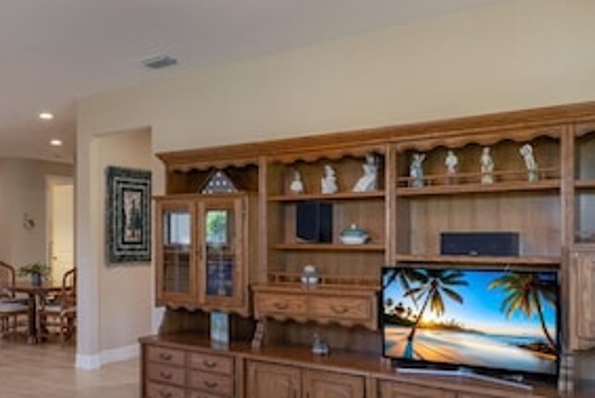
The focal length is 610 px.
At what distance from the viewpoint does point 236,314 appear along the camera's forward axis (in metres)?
4.72

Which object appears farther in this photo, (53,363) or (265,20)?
(53,363)

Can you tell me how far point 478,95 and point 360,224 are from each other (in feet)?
3.79

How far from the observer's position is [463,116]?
13.0ft

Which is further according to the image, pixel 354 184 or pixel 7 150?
pixel 7 150

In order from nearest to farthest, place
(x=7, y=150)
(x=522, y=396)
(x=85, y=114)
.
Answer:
(x=522, y=396) → (x=85, y=114) → (x=7, y=150)

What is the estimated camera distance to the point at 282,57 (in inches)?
190

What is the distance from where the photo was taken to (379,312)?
4002 millimetres

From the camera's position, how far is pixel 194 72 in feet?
17.4

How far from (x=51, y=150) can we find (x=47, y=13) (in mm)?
6532

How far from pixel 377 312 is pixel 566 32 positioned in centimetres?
203

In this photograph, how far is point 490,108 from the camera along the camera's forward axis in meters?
3.98

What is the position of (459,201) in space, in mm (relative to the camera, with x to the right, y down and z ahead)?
(1027, 20, 4040)

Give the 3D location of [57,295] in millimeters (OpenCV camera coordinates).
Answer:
(-3236, 1302, 7839)

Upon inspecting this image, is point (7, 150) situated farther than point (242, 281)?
Yes

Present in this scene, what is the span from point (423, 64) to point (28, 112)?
473 cm

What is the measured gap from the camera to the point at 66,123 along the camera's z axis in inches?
295

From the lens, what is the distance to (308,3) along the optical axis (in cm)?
386

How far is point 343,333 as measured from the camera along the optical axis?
4.45 meters

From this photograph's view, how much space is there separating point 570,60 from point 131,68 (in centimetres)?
334

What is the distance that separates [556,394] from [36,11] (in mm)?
3802

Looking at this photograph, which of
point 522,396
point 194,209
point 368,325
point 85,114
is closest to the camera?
point 522,396

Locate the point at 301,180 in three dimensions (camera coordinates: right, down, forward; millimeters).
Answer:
(14, -138, 4637)
